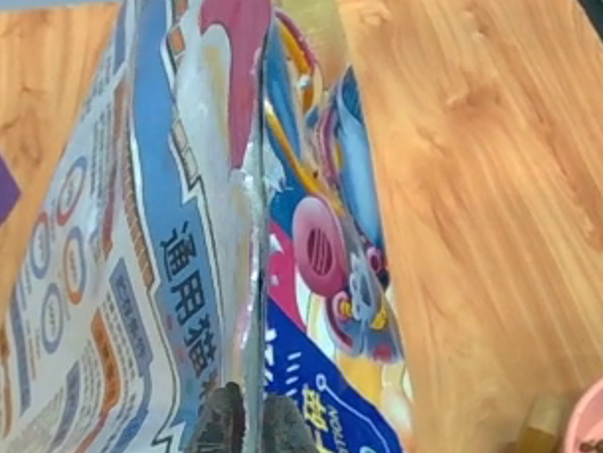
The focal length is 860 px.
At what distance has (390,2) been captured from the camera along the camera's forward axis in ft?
2.306

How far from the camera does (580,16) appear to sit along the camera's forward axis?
2.269 ft

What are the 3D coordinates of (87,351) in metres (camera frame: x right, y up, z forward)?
(-0.063, -0.036, 0.245)

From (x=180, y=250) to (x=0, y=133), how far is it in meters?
0.439

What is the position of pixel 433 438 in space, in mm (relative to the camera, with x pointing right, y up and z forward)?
(68, -110, 439)

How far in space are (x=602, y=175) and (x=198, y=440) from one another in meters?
0.508

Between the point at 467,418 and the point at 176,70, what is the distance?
0.973 ft

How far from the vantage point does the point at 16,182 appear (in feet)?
1.833

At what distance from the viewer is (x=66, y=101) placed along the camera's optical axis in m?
0.614

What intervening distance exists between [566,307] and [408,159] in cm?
14.8

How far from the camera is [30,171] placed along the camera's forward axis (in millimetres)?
567

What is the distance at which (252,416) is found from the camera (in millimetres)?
132

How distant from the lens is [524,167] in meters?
0.577

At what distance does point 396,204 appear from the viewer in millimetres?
552

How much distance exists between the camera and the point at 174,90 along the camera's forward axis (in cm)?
21.4

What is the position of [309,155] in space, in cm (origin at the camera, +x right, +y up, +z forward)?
(0.2, 2.3, 28.5)
